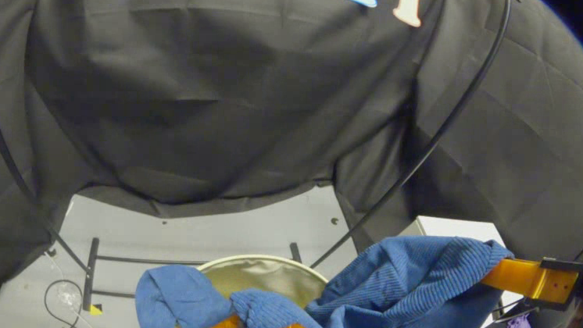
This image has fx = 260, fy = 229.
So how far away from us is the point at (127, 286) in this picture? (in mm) About 678 mm.
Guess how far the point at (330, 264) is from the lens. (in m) About 1.068 m.
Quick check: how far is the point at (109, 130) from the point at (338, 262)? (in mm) I get 1186 mm.
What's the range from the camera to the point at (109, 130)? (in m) It's about 0.741 m away.
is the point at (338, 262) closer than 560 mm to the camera no
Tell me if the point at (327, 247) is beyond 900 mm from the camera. yes
